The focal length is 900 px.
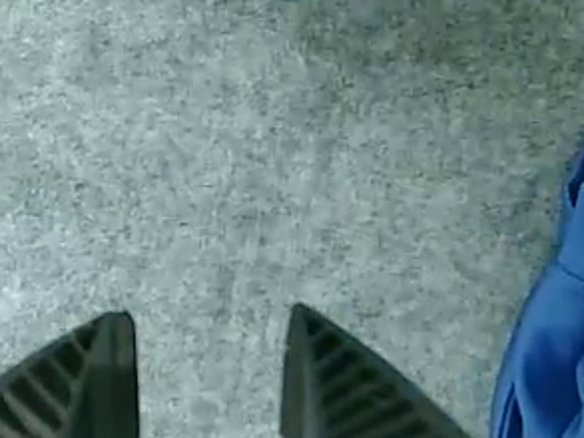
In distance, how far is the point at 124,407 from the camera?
12.3 cm

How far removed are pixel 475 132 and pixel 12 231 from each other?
14.3cm

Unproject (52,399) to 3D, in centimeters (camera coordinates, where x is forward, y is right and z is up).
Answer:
(10.9, -2.9, -2.2)

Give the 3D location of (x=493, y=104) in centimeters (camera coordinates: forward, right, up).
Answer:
(27.2, 5.9, 3.4)

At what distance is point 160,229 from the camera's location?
271mm

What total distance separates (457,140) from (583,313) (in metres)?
0.060

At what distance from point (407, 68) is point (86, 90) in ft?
0.316

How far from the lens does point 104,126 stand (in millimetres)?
268

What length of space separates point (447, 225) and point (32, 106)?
0.130m

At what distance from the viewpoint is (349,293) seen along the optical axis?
0.897 feet

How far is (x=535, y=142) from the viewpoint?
0.895 ft

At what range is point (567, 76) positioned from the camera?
272mm

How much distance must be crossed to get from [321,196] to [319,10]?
0.181 ft

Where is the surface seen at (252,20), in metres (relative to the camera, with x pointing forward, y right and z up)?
(0.268, -0.012, 0.059)

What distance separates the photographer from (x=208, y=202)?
0.271 m

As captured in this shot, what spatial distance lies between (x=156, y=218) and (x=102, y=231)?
0.057 feet

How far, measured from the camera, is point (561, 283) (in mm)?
250

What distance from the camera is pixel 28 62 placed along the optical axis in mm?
265
